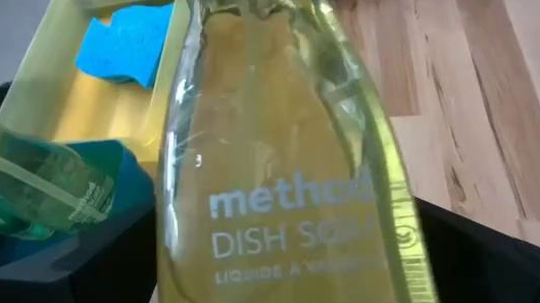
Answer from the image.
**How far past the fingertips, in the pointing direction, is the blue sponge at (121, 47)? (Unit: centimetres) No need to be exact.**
31 centimetres

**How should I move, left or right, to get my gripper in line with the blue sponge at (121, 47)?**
Left

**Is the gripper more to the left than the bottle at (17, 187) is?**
No

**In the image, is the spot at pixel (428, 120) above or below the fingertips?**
Above

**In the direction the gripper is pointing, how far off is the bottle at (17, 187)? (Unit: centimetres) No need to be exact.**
11 centimetres

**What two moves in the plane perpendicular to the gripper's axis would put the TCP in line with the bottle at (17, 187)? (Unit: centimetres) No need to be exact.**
18 centimetres left; 5 centimetres down

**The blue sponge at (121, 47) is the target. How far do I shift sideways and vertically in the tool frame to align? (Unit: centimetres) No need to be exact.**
17 centimetres left; 4 centimetres up

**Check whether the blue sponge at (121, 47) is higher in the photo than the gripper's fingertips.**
Yes

